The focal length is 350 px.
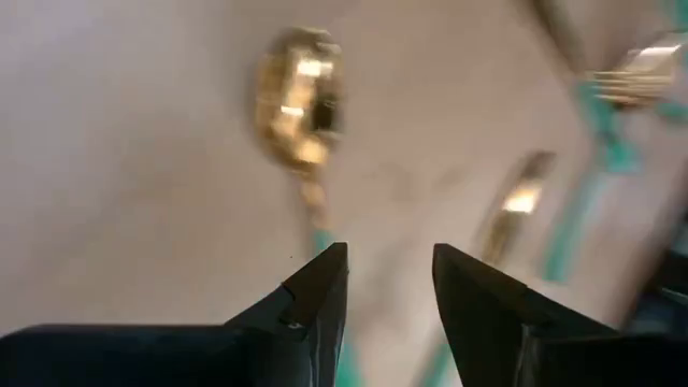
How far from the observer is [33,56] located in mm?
100

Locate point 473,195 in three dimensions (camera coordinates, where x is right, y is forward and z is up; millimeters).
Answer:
(72, 198, 1)

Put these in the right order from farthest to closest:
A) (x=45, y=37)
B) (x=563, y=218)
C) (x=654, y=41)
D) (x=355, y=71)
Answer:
(x=654, y=41), (x=563, y=218), (x=355, y=71), (x=45, y=37)

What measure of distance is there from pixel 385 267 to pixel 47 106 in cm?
14.2

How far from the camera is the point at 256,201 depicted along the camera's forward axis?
13.7cm

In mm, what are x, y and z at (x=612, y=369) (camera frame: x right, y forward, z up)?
(29, 38, -19)

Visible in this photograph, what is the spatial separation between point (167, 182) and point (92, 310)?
0.157 feet

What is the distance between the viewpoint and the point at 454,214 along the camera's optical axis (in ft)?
0.628

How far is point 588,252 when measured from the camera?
0.266 m

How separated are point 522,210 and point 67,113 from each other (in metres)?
0.232

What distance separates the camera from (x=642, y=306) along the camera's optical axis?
1.019 ft

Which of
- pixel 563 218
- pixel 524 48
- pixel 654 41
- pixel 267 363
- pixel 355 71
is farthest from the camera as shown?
pixel 654 41

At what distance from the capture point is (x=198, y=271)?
0.129 metres

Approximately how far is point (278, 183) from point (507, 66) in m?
0.152

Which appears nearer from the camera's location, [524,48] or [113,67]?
[113,67]

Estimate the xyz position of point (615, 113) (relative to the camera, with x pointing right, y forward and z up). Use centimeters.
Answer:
(20.6, 26.5, 6.4)

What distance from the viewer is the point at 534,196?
225 mm

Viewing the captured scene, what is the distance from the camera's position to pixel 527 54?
0.208 meters

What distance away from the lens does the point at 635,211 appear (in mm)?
299

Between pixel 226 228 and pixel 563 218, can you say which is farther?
pixel 563 218

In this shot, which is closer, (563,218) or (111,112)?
(111,112)

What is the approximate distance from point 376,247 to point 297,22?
10.4 cm

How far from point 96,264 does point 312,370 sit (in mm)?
92
